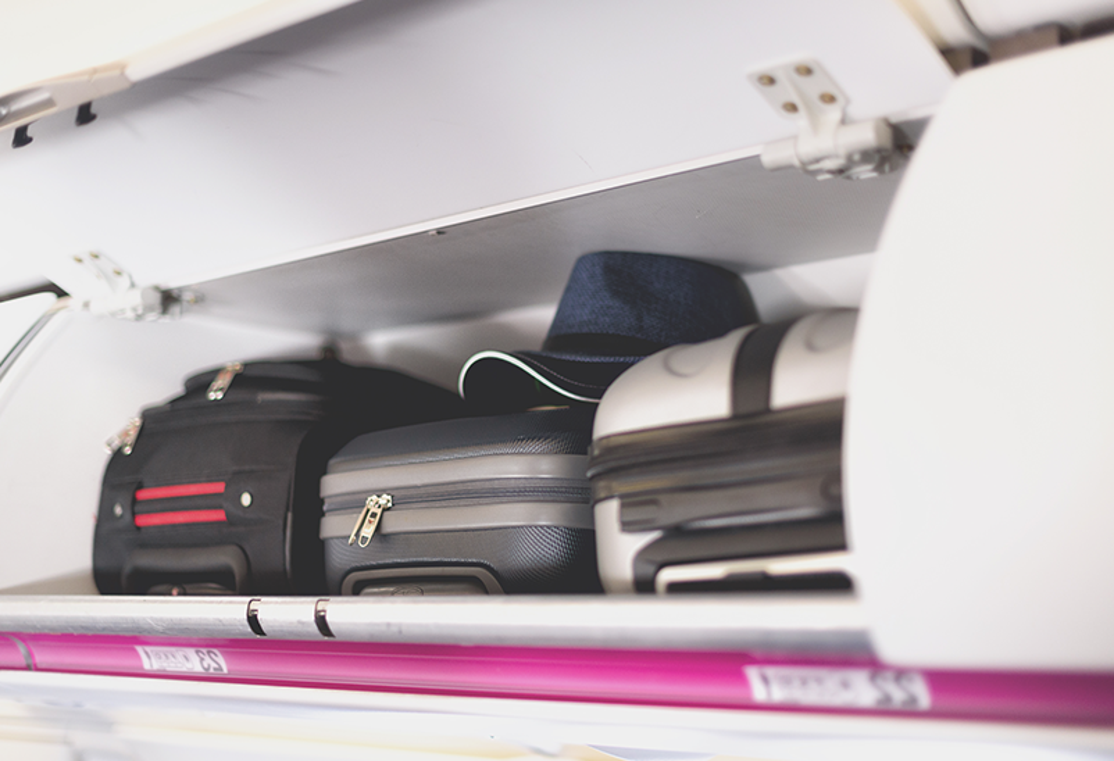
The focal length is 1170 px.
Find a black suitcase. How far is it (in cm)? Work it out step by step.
Pixel: (240, 475)
Edges: (93, 572), (399, 372)
Size in pixels = √((399 − 93)² + (572 − 372)²) = 366 px
True size ≈ 43.5 cm
Distance = focal length × true size ÷ size in pixels = 1170 × 43.5 ÷ 366 = 139.1 cm
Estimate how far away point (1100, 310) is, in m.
0.767
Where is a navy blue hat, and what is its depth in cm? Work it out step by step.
Pixel: (610, 327)
Edges: (463, 396), (735, 274)
Size in pixels = √((735 − 463)² + (396 − 274)²) = 298 px
True size ≈ 33.8 cm
Distance = focal length × true size ÷ size in pixels = 1170 × 33.8 ÷ 298 = 132.7 cm
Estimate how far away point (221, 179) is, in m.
1.273
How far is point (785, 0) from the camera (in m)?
0.954
